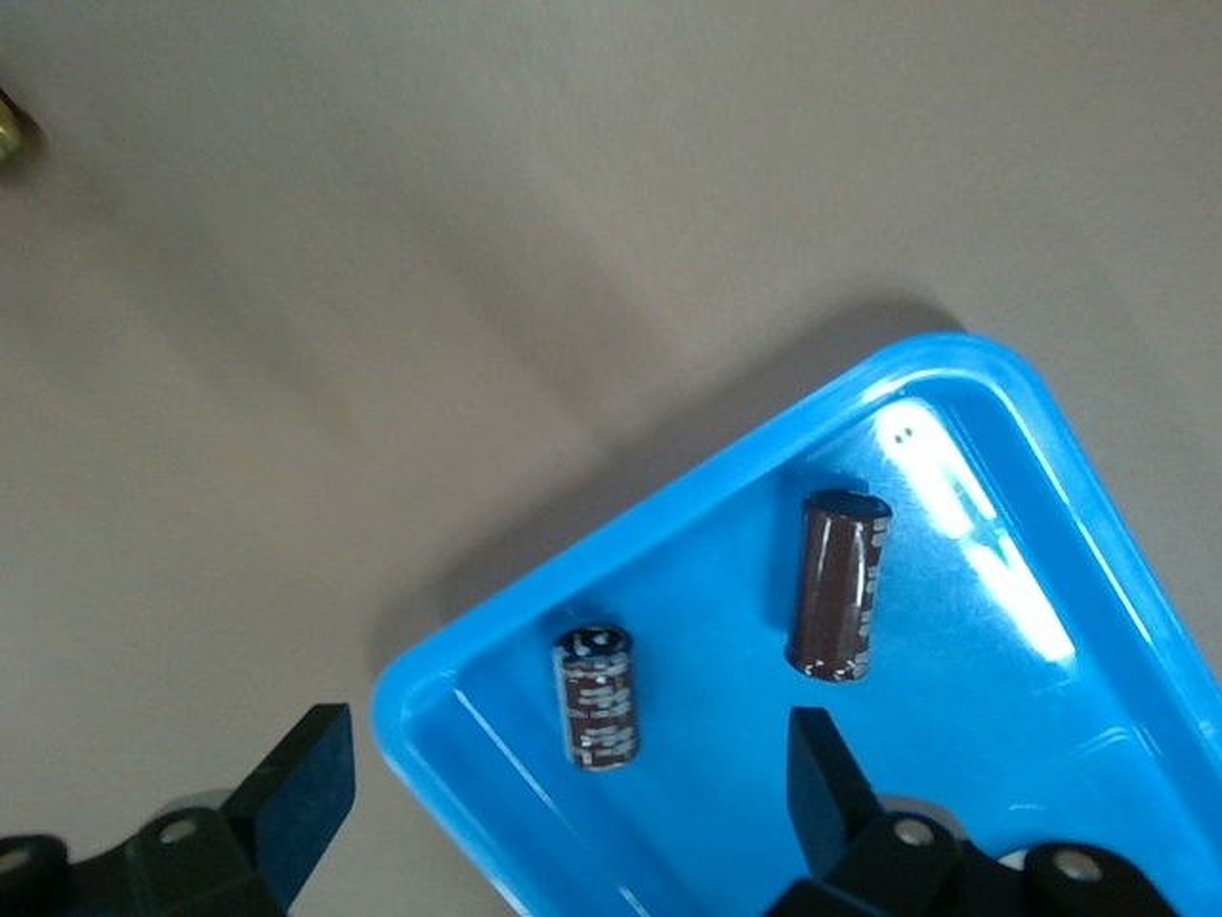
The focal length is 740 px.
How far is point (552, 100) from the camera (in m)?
0.237
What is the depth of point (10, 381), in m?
0.282
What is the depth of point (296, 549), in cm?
29.1
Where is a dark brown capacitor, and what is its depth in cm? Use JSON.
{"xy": [846, 524], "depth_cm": 23.9}
